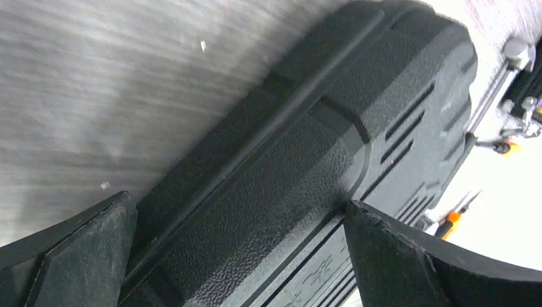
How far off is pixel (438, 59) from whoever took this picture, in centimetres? about 14.6 cm
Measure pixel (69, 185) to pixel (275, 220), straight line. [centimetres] about 8.5 cm
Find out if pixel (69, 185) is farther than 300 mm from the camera no
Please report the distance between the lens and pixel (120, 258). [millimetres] about 122 mm
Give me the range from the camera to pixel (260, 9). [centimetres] about 15.6 cm
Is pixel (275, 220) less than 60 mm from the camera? no
